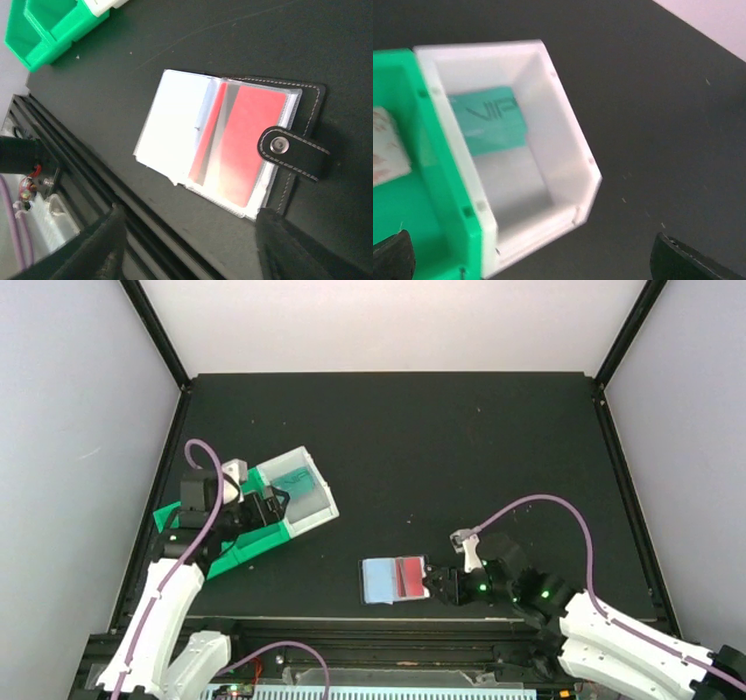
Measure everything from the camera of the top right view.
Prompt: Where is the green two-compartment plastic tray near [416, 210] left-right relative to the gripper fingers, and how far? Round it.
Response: 4 inches to the left

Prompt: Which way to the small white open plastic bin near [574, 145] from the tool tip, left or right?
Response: Right

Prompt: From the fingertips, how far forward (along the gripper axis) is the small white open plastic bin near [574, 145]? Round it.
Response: 6 inches

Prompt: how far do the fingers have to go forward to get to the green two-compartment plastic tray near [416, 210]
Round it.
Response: 5 inches

